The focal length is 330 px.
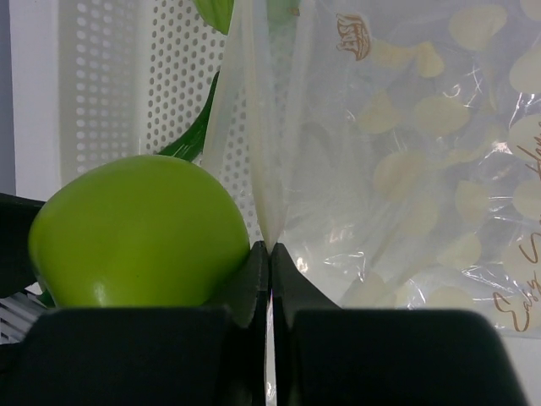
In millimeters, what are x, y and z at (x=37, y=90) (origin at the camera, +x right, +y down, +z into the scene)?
(-318, -157, 441)

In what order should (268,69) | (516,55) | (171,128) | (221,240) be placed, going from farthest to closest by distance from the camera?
1. (171,128)
2. (268,69)
3. (516,55)
4. (221,240)

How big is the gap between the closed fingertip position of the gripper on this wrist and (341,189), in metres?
0.187

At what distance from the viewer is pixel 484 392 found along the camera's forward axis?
2.9 centimetres

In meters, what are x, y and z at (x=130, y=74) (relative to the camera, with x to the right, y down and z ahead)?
(-0.156, -0.145, 0.358)

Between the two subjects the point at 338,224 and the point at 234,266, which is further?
the point at 338,224

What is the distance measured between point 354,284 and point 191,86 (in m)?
0.260

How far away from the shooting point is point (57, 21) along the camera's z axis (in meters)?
0.290

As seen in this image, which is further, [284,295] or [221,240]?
[221,240]

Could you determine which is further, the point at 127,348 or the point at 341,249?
the point at 341,249

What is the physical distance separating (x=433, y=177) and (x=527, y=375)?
0.589 ft

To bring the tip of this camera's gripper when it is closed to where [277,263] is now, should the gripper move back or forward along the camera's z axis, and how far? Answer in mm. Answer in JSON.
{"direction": "back", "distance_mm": 35}

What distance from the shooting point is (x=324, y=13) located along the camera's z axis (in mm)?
293

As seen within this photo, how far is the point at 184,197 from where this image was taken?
117 millimetres

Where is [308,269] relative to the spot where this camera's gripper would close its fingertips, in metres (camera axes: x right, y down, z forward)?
(0.036, 0.044, 0.184)

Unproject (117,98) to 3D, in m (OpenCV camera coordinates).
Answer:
(-0.169, -0.116, 0.354)

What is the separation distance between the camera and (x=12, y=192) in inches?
19.88

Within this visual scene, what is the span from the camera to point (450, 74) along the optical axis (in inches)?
10.74

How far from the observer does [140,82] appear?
0.365 metres

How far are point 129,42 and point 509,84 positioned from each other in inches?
14.15

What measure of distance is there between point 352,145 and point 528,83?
13.9cm

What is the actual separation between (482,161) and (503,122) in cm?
3.4

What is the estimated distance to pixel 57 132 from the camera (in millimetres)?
313

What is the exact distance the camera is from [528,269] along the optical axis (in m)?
0.262

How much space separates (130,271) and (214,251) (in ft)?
0.091

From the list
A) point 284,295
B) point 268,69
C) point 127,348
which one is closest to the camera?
point 127,348

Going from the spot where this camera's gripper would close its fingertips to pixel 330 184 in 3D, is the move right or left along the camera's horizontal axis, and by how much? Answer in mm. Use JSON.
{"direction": "right", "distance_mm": 57}
